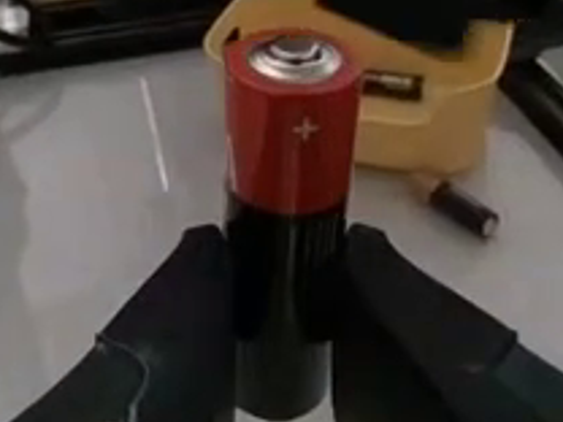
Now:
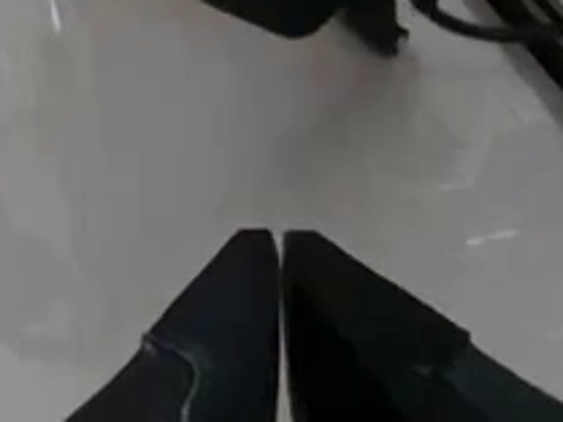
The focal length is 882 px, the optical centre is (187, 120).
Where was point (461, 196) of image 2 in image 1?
hidden
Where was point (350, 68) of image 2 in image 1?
[440, 246]
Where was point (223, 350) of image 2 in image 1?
on the gripper
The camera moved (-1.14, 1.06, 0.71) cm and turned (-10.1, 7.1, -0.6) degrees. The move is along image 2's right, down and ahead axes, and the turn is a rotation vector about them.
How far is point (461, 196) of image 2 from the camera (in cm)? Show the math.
In image 1: hidden, so can't triangulate
Depth ≈ 35.9 cm
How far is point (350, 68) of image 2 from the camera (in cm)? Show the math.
In image 1: (440, 246)
Lens distortion: small
Corrected for the turn = (440, 246) rotated by (10.1, -7.1, 0.6) degrees = (323, 90)
Parallax in x = 323 − 350 = -27 px
Pixels from centre = 323 − 187 = 136 px
Depth = (focal length × move right − pixels from centre × move ahead) ÷ parallax = (882 × (-1.14) − 136 × 0.71) ÷ (-27) = (-1005.48 − 96.56) ÷ (-27) = -1102.04 ÷ (-27) = 40.8 cm
